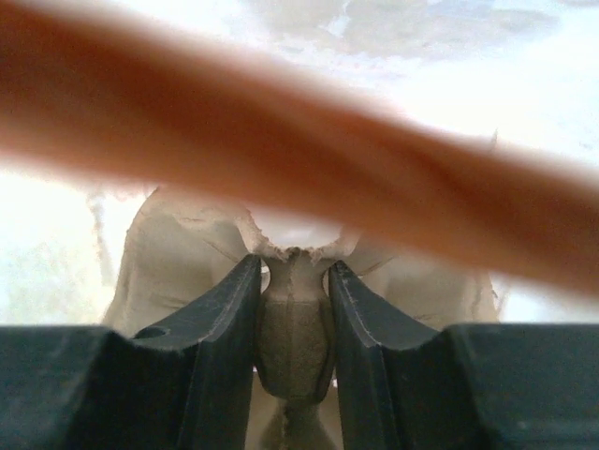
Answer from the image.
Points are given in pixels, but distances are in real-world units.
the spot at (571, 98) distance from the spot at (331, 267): 19.2 centimeters
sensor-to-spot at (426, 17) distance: 23.1 centimeters
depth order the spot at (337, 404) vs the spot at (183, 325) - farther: The spot at (337, 404)
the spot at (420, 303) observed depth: 16.1 centimeters
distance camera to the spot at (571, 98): 21.4 centimeters
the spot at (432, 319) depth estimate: 16.0 centimeters
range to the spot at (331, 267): 13.2 centimeters
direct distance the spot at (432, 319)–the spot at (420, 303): 0.9 centimeters
